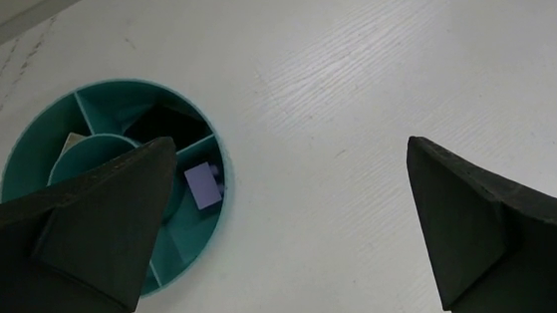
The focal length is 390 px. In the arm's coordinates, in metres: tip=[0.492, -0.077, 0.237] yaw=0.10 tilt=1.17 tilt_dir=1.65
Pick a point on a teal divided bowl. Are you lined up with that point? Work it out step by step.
Teal divided bowl: at (100, 110)
Where the gripper would land if lowered vertically: (284, 187)
Gap right in the picture ≈ -0.144 m
Gap up in the picture ≈ 0.054 m
Picture right, in the arm's axes = (cos(yaw), sin(yaw)) = (cos(0.10), sin(0.10)) = (0.995, 0.100)
Picture up, in the arm's axes = (-sin(yaw), cos(yaw)) = (-0.100, 0.995)
Move = gap right · picture right + gap up · picture up = -0.144 · (0.995, 0.100) + 0.054 · (-0.100, 0.995) = (-0.149, 0.039) m
Goal = tip + move = (0.492, -0.077) + (-0.149, 0.039) = (0.343, -0.038) m
Distance to move = √((-0.149)² + 0.039²) = 0.154 m
Lined up (within 0.02 m)? 0.154 ≥ 0.02, so no
